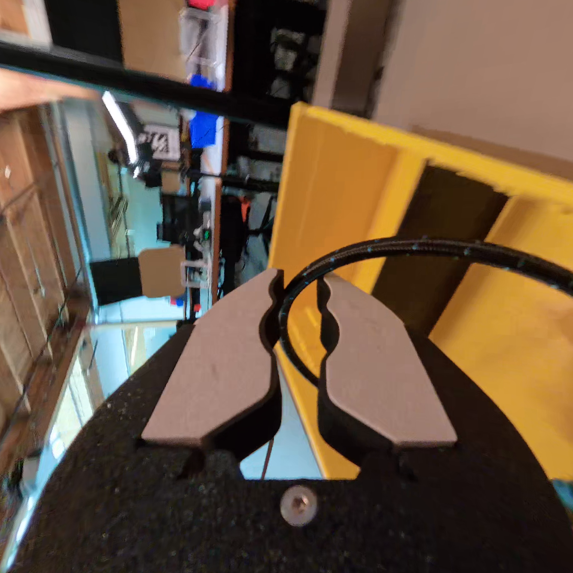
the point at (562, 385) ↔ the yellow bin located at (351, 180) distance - 221 mm
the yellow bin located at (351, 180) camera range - 286 mm
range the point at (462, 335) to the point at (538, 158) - 120 mm
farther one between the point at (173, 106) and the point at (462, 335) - The point at (173, 106)
